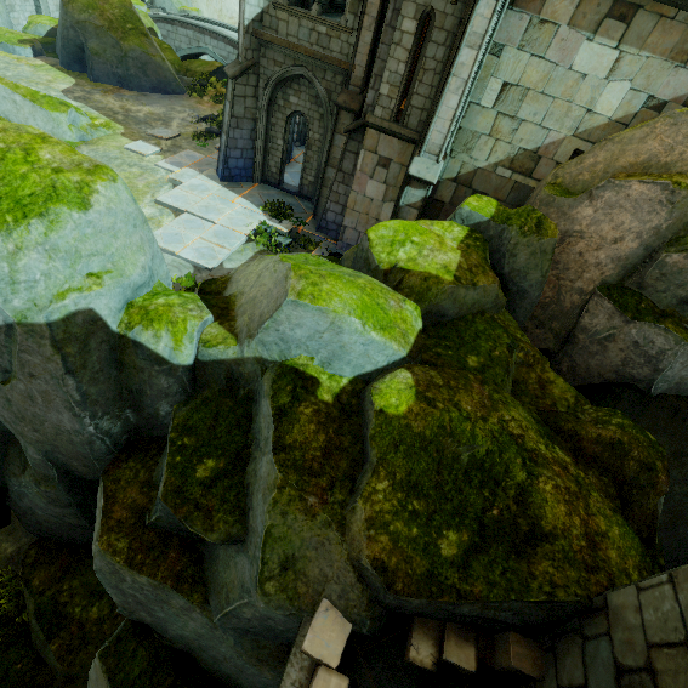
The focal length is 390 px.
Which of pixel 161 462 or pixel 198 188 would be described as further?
pixel 198 188

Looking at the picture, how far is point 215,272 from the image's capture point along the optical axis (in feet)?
38.4

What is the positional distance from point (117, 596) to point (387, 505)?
3.98m

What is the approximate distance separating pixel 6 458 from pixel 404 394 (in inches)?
272

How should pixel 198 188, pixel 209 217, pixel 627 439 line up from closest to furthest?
1. pixel 627 439
2. pixel 209 217
3. pixel 198 188

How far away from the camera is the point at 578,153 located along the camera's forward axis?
996 cm

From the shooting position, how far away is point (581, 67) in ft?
29.7

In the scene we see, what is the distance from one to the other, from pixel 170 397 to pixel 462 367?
425cm

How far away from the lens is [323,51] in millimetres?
12293

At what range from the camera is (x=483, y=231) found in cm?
802

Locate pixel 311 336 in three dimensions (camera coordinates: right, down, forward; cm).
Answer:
(-43, -9, 510)

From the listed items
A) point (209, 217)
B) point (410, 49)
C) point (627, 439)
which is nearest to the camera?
point (627, 439)

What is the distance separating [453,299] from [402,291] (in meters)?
0.89

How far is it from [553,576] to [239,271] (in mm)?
6718

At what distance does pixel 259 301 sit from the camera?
5.65 m

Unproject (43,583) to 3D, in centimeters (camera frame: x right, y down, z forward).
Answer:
(-587, 467, 749)

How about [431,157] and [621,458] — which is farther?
[431,157]

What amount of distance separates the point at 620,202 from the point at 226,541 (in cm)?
923

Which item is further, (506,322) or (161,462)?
(506,322)

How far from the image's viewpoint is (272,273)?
5.93m

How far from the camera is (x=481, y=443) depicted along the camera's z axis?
177 inches

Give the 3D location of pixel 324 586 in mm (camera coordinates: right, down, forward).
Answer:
(-203, 2530, 4013)

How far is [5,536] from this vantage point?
872 centimetres
